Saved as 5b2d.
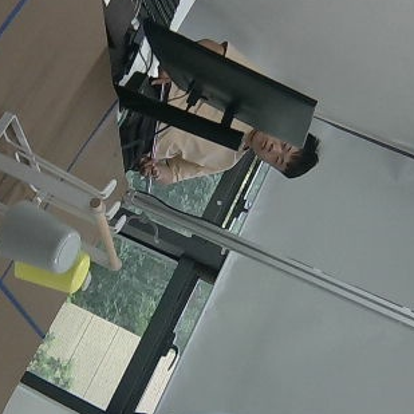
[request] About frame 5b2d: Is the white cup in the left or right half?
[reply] left
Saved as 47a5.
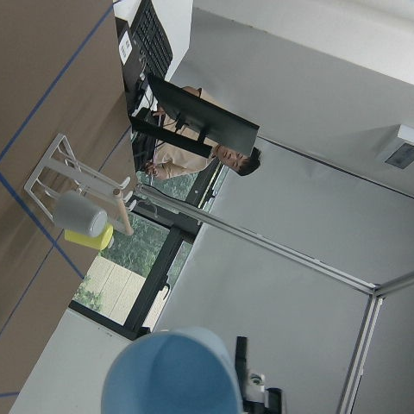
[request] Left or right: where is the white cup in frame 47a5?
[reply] left
